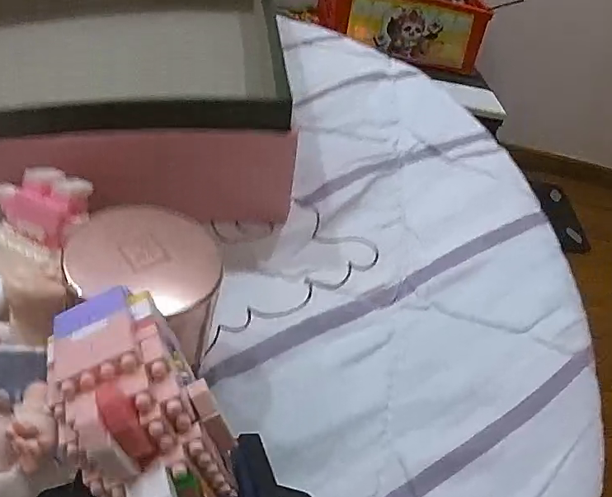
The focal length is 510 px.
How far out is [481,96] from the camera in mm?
961

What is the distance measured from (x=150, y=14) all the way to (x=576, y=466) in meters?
0.373

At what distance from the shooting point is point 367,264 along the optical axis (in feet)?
0.680

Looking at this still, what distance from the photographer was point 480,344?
0.190 meters

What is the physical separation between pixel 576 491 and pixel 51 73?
1.133ft

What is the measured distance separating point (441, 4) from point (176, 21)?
737mm

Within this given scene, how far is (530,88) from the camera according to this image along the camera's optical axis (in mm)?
1313

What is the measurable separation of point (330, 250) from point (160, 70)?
0.161 m

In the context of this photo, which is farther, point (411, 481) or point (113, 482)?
point (411, 481)

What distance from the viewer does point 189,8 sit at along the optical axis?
34.4 centimetres

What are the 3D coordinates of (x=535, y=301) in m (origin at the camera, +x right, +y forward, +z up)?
(0.104, 0.211, -0.019)

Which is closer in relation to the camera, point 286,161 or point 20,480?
point 20,480

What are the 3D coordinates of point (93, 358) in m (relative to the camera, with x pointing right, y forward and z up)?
(-0.039, 0.087, -0.020)

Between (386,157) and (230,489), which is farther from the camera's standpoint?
(386,157)

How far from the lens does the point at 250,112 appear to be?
6.88 inches

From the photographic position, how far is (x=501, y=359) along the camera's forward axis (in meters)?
0.187

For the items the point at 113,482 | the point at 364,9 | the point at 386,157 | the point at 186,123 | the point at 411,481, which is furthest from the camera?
the point at 364,9

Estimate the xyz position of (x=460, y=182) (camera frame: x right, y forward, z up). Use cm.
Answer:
(8.0, 25.2, 3.5)

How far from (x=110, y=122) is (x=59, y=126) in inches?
0.75

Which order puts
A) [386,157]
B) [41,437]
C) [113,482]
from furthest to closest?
[386,157], [41,437], [113,482]

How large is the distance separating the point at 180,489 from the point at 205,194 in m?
0.133

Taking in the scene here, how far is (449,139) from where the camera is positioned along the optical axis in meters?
0.274

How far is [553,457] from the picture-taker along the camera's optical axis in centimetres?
16.4
